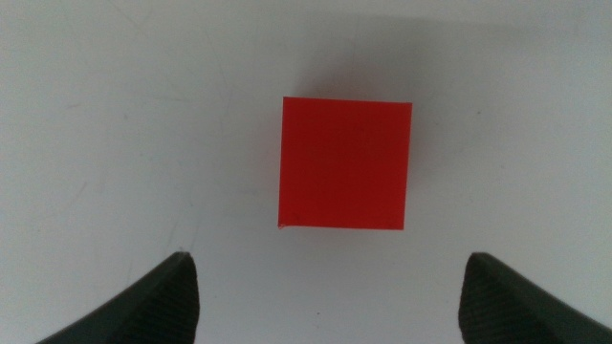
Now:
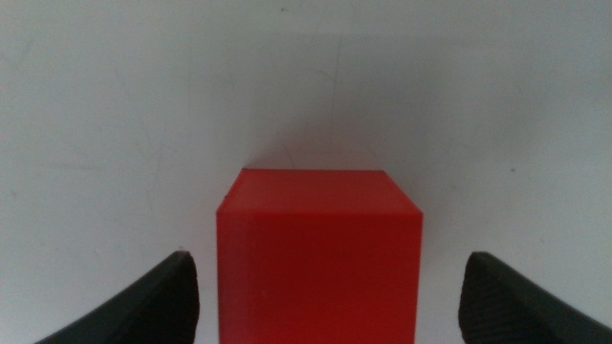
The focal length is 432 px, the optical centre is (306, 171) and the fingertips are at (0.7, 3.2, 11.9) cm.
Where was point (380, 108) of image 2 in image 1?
[384, 65]
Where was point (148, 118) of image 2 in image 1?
[225, 67]
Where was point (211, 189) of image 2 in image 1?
[266, 119]
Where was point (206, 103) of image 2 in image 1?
[265, 57]
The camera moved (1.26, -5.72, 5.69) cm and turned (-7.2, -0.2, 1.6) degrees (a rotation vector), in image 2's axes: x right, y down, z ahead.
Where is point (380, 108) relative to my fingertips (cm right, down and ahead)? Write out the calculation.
Same point in image 1: (384, 65)
Lens distortion: small
Without the rotation = (384, 65) rotated by (7.2, 0.2, -1.6) degrees = (385, 3)
Shift in y = 3 − 108 = -105 px
Pixels from centre = 3 − 171 = -168 px
Depth = (focal length × move down − pixels from centre × move ahead) ÷ shift = (432 × (-5.72) − (-168) × 5.69) ÷ (-105) = (-2471.04 − (-955.92)) ÷ (-105) = -1515.12 ÷ (-105) = 14.4 cm
Right of the camera = (x − centre x) × depth ÷ focal length = (380 − 306) × 14.4 ÷ 432 = 2.5 cm
Down from the camera = (y − centre y) × depth ÷ focal length = (108 − 171) × 14.4 ÷ 432 = -2.1 cm
From the fingertips = (right, down, depth) − fingertips = (2.5, -2.1, 14.4) − (0.7, 3.2, 11.9) = (1.8, -5.3, 2.5) cm
Between the fingers? no
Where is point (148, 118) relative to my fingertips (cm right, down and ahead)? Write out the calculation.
Same point in image 1: (225, 67)
Lens distortion: small
Without the rotation = (225, 67) rotated by (7.2, 0.2, -1.6) degrees = (220, 10)
Shift in y = 10 − 118 = -108 px
Pixels from centre = 10 − 171 = -161 px
Depth = (focal length × move down − pixels from centre × move ahead) ÷ shift = (432 × (-5.72) − (-161) × 5.69) ÷ (-108) = (-2471.04 − (-916.09)) ÷ (-108) = -1554.95 ÷ (-108) = 14.4 cm
Right of the camera = (x − centre x) × depth ÷ focal length = (148 − 306) × 14.4 ÷ 432 = -5.3 cm
Down from the camera = (y − centre y) × depth ÷ focal length = (118 − 171) × 14.4 ÷ 432 = -1.8 cm
From the fingertips = (right, down, depth) − fingertips = (-5.3, -1.8, 14.4) − (0.7, 3.2, 11.9) = (-6.0, -5.0, 2.5) cm
Between the fingers? no
